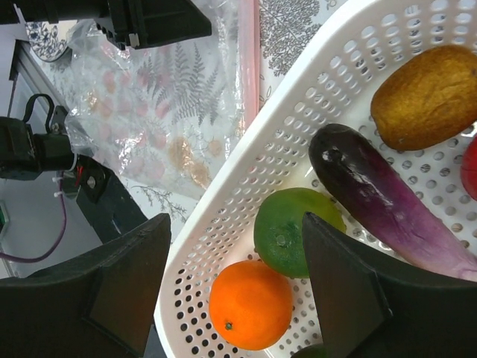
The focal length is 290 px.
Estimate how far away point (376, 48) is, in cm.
18.9
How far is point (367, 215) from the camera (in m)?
0.200
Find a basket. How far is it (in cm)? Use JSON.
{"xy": [370, 36], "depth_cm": 17.3}
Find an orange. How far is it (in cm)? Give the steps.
Location: (250, 301)
Endpoints: (214, 281), (286, 329)
Span in the image = sqrt((286 - 214)^2 + (329 - 281)^2) = 87 px
Real span ≈ 7.3 cm
Depth = focal length * real span / span in the image = 290 * 7.3 / 87 = 24.3 cm
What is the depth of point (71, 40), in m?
0.467
